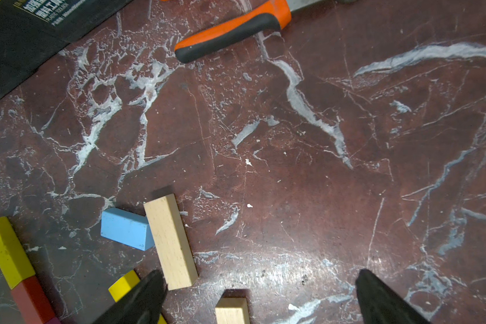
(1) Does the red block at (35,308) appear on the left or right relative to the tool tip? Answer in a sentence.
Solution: Pretty sure it's left.
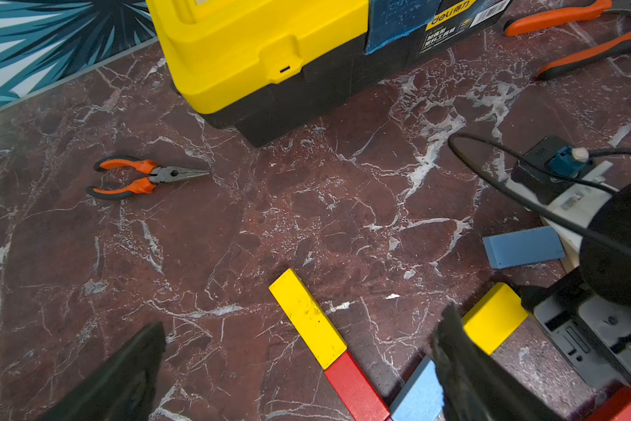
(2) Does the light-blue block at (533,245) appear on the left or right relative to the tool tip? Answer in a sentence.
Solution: Pretty sure it's right.
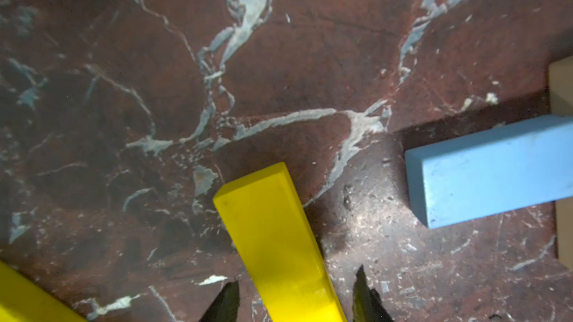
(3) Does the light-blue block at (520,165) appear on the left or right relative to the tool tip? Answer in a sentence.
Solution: Pretty sure it's right.
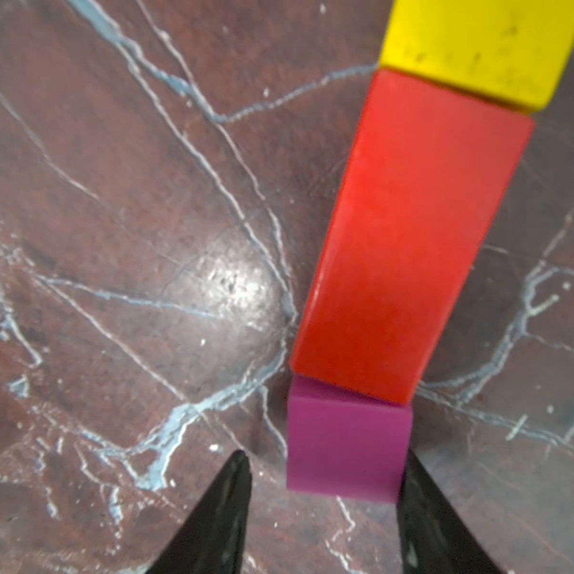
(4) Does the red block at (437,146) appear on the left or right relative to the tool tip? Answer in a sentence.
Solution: Pretty sure it's right.
